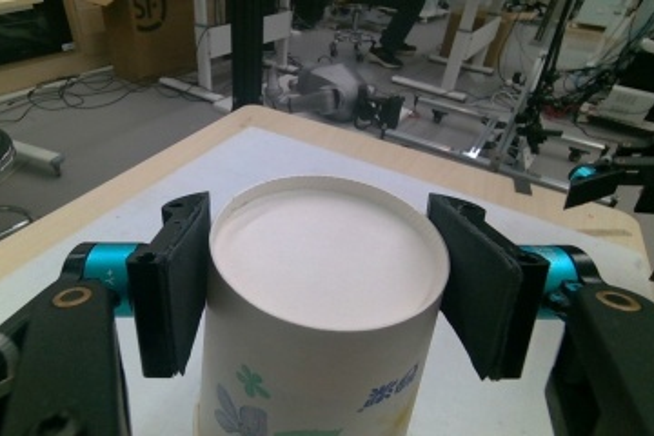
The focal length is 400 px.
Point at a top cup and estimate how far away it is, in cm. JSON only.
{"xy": [320, 300], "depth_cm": 7.5}
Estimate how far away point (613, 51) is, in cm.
243.9
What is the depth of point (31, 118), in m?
1.869
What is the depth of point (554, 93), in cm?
250.3
